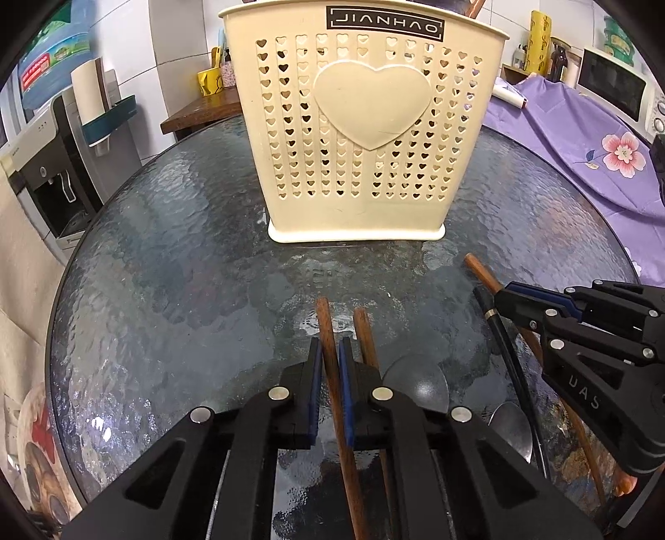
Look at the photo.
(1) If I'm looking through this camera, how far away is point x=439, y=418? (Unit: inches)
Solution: Along the camera's viewing axis, point x=439, y=418 is 3 in out.
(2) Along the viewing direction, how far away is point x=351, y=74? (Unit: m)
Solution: Measured from the camera, point x=351, y=74 is 0.09 m away.
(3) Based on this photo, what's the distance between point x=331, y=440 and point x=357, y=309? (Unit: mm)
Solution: In the real scene, point x=331, y=440 and point x=357, y=309 are separated by 73 mm, point to point.
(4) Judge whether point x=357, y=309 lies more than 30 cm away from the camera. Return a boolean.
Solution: False
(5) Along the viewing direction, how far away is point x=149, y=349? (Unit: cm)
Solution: The depth of point x=149, y=349 is 13 cm.
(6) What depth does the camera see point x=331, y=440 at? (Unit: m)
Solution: The camera is separated from point x=331, y=440 by 0.10 m.
